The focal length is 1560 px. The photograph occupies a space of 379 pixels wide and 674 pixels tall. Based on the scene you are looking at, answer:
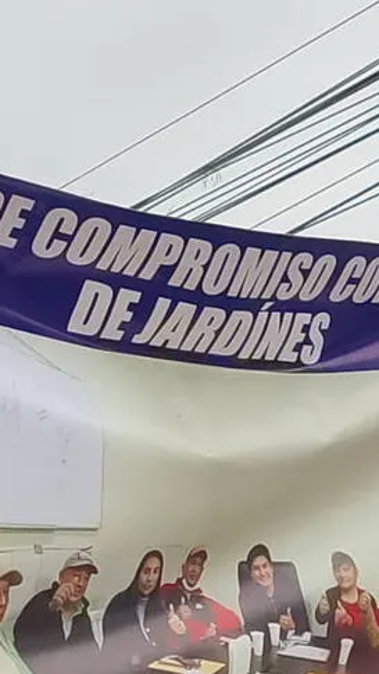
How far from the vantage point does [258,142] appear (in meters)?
9.75

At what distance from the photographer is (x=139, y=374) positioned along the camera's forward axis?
8.70ft

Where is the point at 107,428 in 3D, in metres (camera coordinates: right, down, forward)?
(-0.14, 0.15, 2.58)

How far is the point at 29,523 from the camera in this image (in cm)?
243

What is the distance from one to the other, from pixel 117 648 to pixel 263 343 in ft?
2.02

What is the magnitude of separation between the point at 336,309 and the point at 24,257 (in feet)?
2.01

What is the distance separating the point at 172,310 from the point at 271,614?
548 millimetres

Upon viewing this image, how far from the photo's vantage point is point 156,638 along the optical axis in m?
2.54

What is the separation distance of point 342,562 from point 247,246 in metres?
0.58

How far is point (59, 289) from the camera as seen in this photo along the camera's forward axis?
259cm

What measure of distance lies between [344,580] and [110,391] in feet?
1.80

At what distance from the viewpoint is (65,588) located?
8.09 ft

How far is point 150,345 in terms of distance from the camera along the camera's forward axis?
2668 mm

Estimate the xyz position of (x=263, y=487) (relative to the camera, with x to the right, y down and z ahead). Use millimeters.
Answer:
(130, 263, 2736)

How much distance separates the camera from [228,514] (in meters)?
2.70

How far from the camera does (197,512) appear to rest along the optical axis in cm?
267

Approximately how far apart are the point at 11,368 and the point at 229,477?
454 millimetres

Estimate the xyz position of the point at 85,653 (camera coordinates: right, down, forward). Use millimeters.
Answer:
(-166, 506, 2461)
